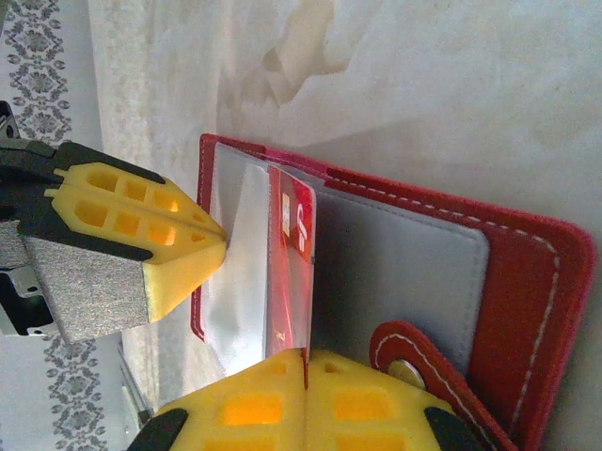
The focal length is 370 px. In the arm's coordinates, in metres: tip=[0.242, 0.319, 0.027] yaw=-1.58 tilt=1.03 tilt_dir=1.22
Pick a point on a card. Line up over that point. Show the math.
Card: at (290, 254)
Going straight down, the gripper lands at: (350, 353)
Gap right in the picture ≈ -0.014 m
Gap up in the picture ≈ 0.027 m
Picture right, in the arm's axes = (cos(yaw), sin(yaw)) = (cos(-1.58), sin(-1.58)) = (-0.009, -1.000)
Picture up, in the arm's axes = (-sin(yaw), cos(yaw)) = (1.000, -0.009)
Move = gap right × picture right + gap up × picture up = -0.014 × (-0.009, -1.000) + 0.027 × (1.000, -0.009) = (0.027, 0.014) m
Goal = tip + move = (0.242, 0.319) + (0.027, 0.014) = (0.269, 0.333) m
Length of the move = √(0.027² + 0.014²) = 0.030 m
Lined up before the move (within 0.02 m)? 0.030 ≥ 0.02, so no
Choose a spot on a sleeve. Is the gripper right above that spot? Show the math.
Sleeve: at (235, 272)
Going straight down, the gripper lands at: (350, 353)
Gap right in the picture ≈ -0.071 m
Gap up in the picture ≈ 0.006 m
Picture right, in the arm's axes = (cos(yaw), sin(yaw)) = (cos(-1.58), sin(-1.58)) = (-0.009, -1.000)
Picture up, in the arm's axes = (-sin(yaw), cos(yaw)) = (1.000, -0.009)
Move = gap right × picture right + gap up × picture up = -0.071 × (-0.009, -1.000) + 0.006 × (1.000, -0.009) = (0.007, 0.071) m
Goal = tip + move = (0.242, 0.319) + (0.007, 0.071) = (0.249, 0.390) m
Length of the move = √(0.007² + 0.071²) = 0.071 m
Lined up (within 0.02 m)? 0.071 ≥ 0.02, so no
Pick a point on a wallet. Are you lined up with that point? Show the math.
Wallet: at (536, 282)
Going straight down, the gripper lands at: (350, 353)
Gap right in the picture ≈ 0.045 m
Gap up in the picture ≈ 0.031 m
Picture right, in the arm's axes = (cos(yaw), sin(yaw)) = (cos(-1.58), sin(-1.58)) = (-0.009, -1.000)
Picture up, in the arm's axes = (-sin(yaw), cos(yaw)) = (1.000, -0.009)
Move = gap right × picture right + gap up × picture up = 0.045 × (-0.009, -1.000) + 0.031 × (1.000, -0.009) = (0.031, -0.045) m
Goal = tip + move = (0.242, 0.319) + (0.031, -0.045) = (0.273, 0.274) m
Length of the move = √(0.031² + (-0.045)²) = 0.055 m
Lined up (within 0.02 m)? 0.055 ≥ 0.02, so no
